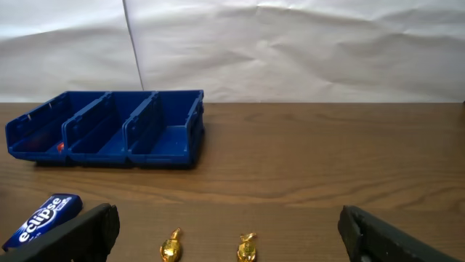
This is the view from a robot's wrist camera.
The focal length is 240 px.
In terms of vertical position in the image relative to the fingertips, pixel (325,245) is further down.
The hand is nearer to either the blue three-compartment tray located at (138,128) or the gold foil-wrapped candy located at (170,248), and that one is the gold foil-wrapped candy.
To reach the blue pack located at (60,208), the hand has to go left.
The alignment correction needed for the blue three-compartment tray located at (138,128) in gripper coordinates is 15.8 cm left and 10.4 cm down.
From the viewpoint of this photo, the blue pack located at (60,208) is 29.4 cm away.
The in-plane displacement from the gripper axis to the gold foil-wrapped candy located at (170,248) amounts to 6.9 cm left and 16.0 cm down.
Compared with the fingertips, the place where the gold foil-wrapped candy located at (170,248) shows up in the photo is lower.
